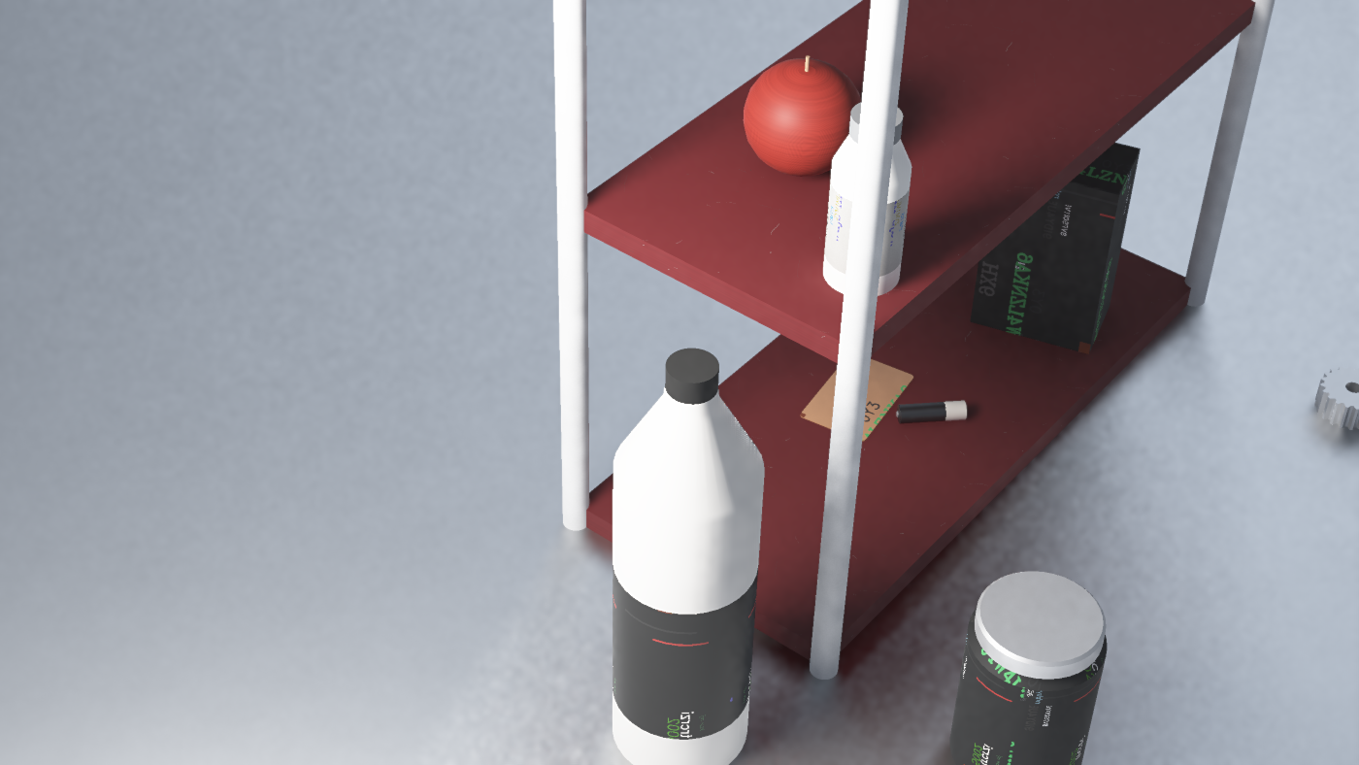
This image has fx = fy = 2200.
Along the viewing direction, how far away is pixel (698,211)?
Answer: About 1.38 m
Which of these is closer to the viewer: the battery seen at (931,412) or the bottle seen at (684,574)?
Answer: The bottle
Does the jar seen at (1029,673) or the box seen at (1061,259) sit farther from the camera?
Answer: The box
